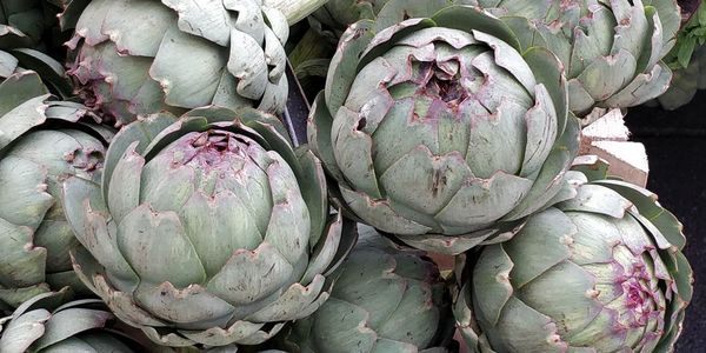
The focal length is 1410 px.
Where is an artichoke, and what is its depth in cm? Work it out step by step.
Position in the image: (206, 227)
Edges: (67, 213), (352, 244)
Size in the image = sqrt((352 - 67)^2 + (244 - 213)^2) = 287 px
Physical size ≈ 11.5 cm
Distance from the camera = focal length * physical size / size in the image = 1410 * 11.5 / 287 = 56.5 cm
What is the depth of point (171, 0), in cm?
62.9
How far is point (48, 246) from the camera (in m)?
0.641
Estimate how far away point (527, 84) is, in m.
0.593
